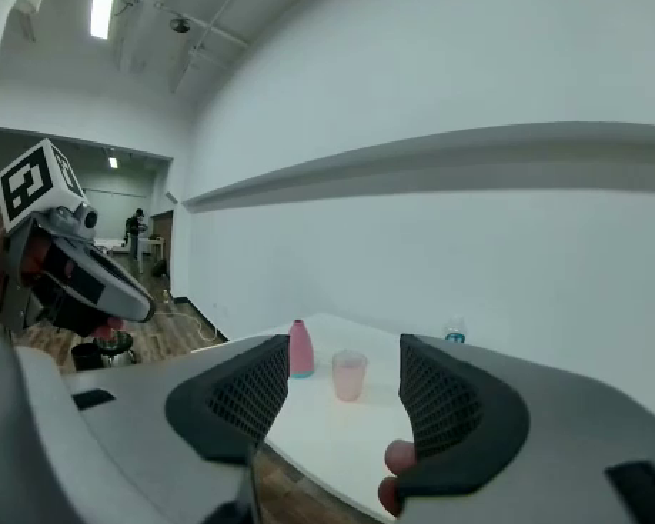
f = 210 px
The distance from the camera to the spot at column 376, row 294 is 0.94 m.
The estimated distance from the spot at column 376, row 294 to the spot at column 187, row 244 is 3.25 m.
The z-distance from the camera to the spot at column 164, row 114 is 2.46 m.
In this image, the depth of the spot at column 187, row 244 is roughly 3.10 m.
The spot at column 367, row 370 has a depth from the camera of 0.61 m.
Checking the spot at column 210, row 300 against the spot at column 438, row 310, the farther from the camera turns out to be the spot at column 210, row 300.
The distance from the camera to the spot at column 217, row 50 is 1.68 m.
